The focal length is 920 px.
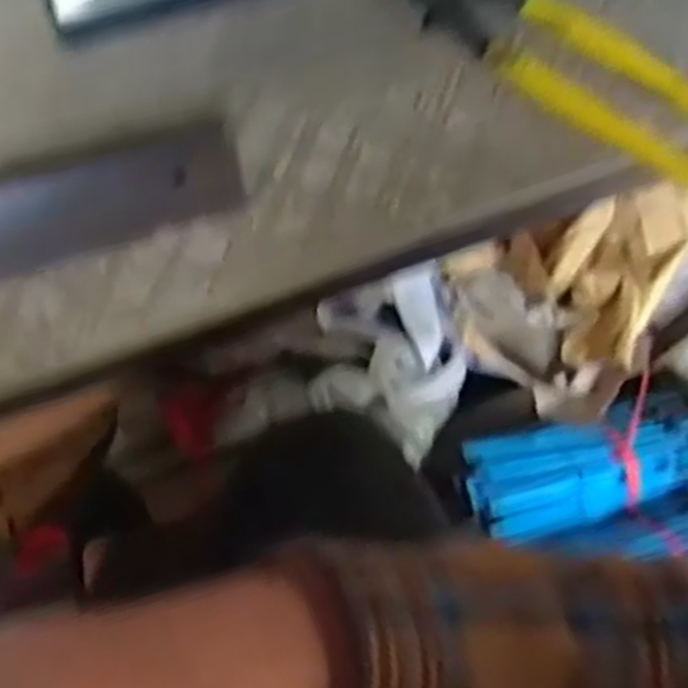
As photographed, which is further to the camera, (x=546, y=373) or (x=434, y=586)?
(x=546, y=373)

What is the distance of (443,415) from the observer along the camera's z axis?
96.4cm

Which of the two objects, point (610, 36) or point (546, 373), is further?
point (546, 373)

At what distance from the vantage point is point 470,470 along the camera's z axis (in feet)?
3.10

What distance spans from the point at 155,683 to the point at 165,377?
2.624ft

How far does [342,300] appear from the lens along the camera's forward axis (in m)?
1.04

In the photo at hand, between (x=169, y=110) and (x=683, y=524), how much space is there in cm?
75.8

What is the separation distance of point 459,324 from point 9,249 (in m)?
0.67

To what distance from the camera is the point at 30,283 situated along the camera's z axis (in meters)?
0.35

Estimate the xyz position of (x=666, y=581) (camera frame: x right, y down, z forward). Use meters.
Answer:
(0.093, 0.070, 0.288)

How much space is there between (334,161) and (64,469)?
0.75 meters

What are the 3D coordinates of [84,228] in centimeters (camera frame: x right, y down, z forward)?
(-10.3, -4.6, 35.5)

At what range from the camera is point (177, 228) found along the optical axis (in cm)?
36.7

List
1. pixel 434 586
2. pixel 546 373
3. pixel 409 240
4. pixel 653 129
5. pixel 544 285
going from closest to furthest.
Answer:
pixel 434 586, pixel 409 240, pixel 653 129, pixel 544 285, pixel 546 373

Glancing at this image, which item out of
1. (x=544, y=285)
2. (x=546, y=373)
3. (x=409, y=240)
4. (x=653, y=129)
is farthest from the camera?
(x=546, y=373)

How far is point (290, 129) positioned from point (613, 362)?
564 millimetres

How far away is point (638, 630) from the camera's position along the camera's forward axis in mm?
274

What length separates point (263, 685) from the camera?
0.731ft

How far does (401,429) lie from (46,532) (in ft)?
1.37

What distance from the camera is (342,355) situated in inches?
37.21

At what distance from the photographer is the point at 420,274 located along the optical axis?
0.95m

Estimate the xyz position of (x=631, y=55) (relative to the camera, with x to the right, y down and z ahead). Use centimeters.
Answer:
(12.4, -12.7, 42.2)

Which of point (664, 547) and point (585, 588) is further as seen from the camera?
point (664, 547)
